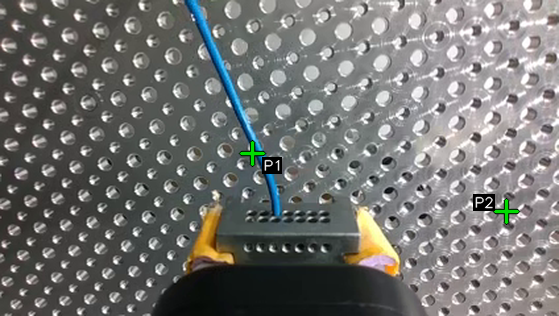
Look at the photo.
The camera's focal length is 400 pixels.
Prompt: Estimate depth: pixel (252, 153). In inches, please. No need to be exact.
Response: 10 inches.

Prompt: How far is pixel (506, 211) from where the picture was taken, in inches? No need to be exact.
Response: 10 inches.

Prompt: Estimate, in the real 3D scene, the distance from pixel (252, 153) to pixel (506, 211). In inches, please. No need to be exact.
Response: 6 inches.

